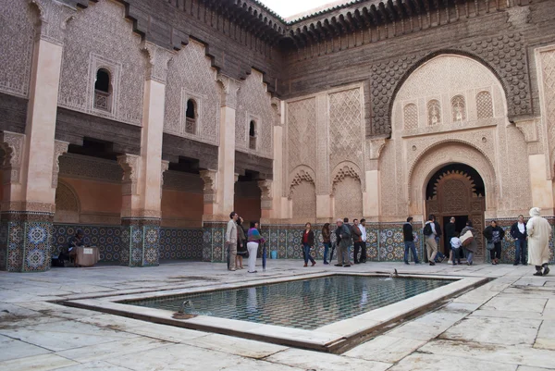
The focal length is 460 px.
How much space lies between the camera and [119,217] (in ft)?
35.5

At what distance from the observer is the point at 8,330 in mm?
2648

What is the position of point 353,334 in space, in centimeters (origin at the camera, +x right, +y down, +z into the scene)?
(41, 80, 247)

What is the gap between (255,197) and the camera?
46.6 ft

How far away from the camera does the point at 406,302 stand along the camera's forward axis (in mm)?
3693

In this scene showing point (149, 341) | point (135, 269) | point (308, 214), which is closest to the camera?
point (149, 341)

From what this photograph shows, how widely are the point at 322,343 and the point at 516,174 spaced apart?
8.82 metres

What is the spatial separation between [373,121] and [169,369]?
33.5 ft

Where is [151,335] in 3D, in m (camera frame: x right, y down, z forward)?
(-0.70, 0.84, 2.57)

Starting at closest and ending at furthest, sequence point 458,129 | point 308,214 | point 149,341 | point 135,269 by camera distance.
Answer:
point 149,341
point 135,269
point 458,129
point 308,214

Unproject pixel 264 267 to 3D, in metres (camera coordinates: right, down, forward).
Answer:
(-0.23, 1.39, 7.78)

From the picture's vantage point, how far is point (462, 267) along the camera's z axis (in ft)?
26.8

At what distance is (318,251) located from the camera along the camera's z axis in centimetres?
1190

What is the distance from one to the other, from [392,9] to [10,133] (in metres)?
8.68

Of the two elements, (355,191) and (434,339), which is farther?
(355,191)

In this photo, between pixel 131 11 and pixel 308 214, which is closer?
pixel 131 11

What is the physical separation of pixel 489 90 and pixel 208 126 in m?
6.33

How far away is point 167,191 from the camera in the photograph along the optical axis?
481 inches

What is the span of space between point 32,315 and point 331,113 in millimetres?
9956

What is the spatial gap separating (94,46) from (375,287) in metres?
6.55

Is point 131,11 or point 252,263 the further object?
point 131,11

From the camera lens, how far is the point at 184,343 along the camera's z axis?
2373 mm

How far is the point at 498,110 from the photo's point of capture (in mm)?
9992
